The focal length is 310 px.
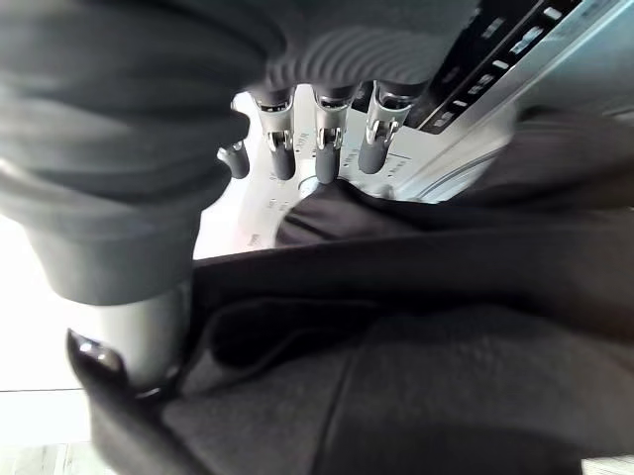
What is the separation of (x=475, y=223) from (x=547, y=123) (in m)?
0.101

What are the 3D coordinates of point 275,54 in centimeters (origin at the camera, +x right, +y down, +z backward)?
(-0.6, -4.3, -6.8)

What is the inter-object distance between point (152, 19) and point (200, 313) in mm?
93

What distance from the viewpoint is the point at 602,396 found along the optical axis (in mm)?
101

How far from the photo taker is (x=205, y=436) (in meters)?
0.082

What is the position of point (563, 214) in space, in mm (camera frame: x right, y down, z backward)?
(135, -20, -161)

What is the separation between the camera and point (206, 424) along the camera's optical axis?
3.28 inches

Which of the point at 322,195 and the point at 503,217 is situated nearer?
the point at 503,217

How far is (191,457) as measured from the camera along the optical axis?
0.079 meters

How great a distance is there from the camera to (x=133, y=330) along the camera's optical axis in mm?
75

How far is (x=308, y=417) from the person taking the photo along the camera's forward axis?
99 millimetres

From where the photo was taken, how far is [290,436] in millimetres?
94

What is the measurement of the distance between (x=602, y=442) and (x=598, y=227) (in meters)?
0.100

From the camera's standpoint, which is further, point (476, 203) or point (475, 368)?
point (476, 203)

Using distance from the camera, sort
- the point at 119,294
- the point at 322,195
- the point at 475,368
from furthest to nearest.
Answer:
1. the point at 322,195
2. the point at 475,368
3. the point at 119,294

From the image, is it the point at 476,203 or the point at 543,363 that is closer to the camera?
the point at 543,363

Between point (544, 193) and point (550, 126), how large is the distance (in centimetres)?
4.3

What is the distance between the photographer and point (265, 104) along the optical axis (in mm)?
167

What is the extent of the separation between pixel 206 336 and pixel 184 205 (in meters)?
0.051

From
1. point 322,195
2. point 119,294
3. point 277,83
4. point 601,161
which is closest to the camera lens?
point 119,294

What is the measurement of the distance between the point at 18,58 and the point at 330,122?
15.2 cm

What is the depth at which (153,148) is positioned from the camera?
5.4 centimetres

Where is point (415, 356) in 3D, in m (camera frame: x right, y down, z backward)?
(0.045, 0.041, -0.122)
